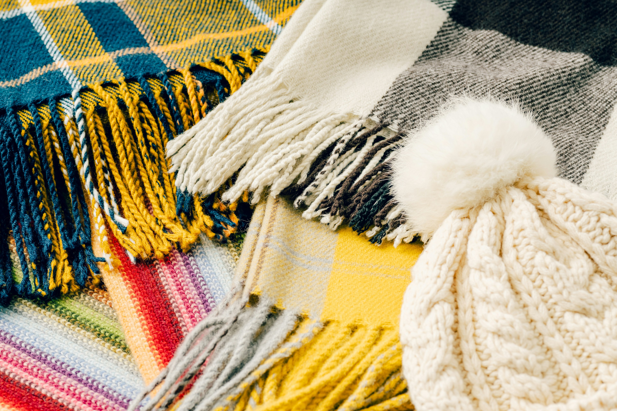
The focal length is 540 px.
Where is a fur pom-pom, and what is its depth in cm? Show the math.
Pixel: (467, 159)
Edge pixels: (394, 196), (537, 125)
Size in pixels = √((537 − 394)² + (196 − 125)²) = 160 px
Physical size ≈ 10.5 cm
Depth = focal length × physical size / size in pixels = 540 × 10.5 / 160 = 35.4 cm
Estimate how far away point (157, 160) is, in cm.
43.3
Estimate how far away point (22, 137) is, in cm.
41.4
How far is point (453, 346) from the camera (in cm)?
31.5
